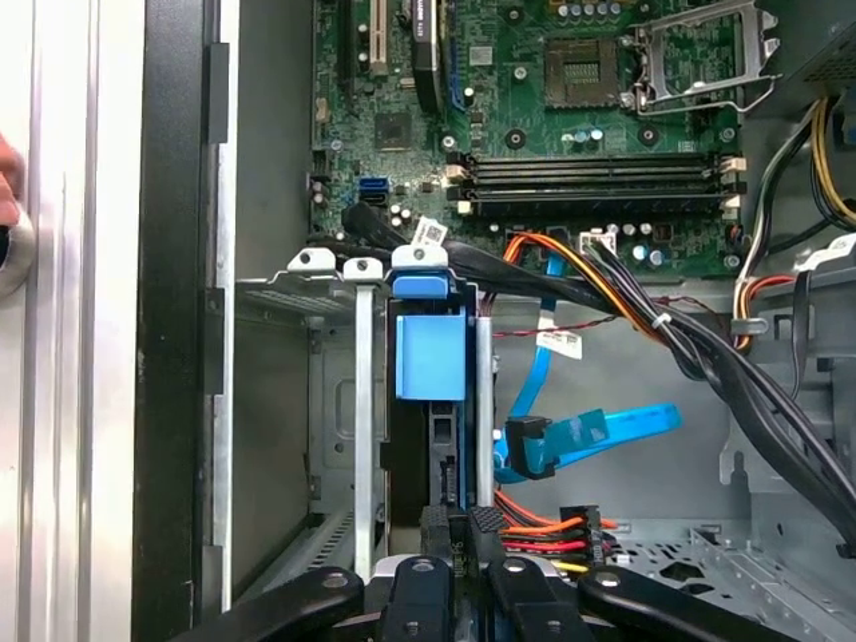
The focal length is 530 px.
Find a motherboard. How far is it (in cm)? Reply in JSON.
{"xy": [491, 119], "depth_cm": 30.7}
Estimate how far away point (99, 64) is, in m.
0.35
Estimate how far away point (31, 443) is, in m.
0.34
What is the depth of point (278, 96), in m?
0.26
